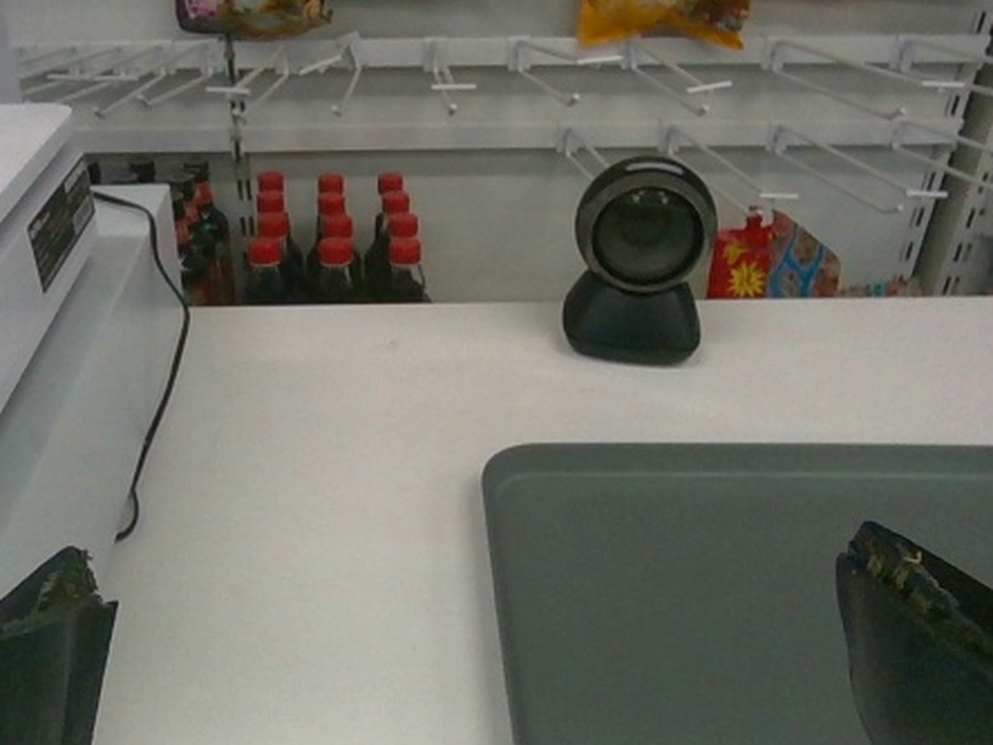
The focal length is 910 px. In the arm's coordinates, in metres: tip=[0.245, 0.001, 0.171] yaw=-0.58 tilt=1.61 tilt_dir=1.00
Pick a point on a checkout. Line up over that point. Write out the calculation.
Checkout: pixel (325, 482)
Spot straight below the gripper: below the image
Gap right in the image ≈ -0.041 m
Gap up in the image ≈ 0.335 m
Image right, in the arm's axes = (cos(yaw), sin(yaw)) = (cos(-0.58), sin(-0.58)) = (0.836, -0.548)
Image up, in the arm's axes = (-sin(yaw), cos(yaw)) = (0.548, 0.836)
Move = gap right × image right + gap up × image up = -0.041 × (0.836, -0.548) + 0.335 × (0.548, 0.836) = (0.149, 0.303) m
Target = tip + move = (0.245, 0.001) + (0.149, 0.303) = (0.394, 0.304) m
Distance to move = √(0.149² + 0.303²) = 0.338 m
Lined up to begin with (within 0.02 m)? 0.338 ≥ 0.02, so no
